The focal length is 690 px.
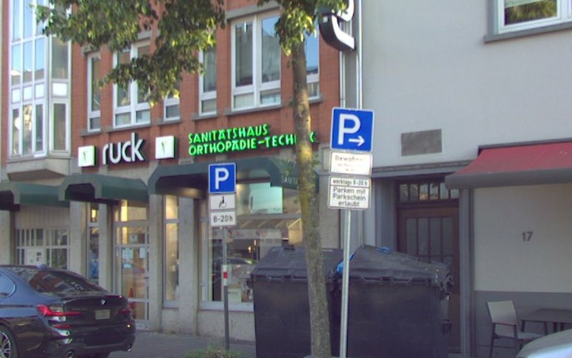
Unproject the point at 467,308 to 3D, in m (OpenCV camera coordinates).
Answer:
(2.68, 1.87, 10.29)

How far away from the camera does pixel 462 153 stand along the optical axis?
411 inches

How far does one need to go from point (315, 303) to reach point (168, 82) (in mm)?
3116

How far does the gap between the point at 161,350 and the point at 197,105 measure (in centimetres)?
456

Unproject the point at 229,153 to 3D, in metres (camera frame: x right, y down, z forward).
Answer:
(-1.03, -0.45, 12.50)

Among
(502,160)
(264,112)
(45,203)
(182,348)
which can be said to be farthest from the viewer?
(45,203)

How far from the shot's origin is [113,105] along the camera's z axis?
46.6 ft

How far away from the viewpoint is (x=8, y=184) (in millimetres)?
15560

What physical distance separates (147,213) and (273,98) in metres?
5.23

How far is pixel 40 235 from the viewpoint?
636 inches

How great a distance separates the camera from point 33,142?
14693 millimetres

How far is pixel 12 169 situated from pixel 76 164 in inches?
66.5

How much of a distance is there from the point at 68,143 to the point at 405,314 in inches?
368

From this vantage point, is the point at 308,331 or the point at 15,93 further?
the point at 15,93

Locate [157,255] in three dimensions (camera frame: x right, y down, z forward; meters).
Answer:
(-2.48, 1.44, 13.12)

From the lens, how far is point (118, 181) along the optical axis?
12.9 meters

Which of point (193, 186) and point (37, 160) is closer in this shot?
point (193, 186)

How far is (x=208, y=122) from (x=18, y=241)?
599 centimetres

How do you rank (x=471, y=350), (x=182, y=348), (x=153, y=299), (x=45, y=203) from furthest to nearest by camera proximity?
(x=45, y=203) → (x=153, y=299) → (x=182, y=348) → (x=471, y=350)

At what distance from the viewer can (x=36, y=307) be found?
8341mm

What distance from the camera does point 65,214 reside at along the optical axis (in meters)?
14.7

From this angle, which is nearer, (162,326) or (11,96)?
(162,326)

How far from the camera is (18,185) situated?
13.5 m
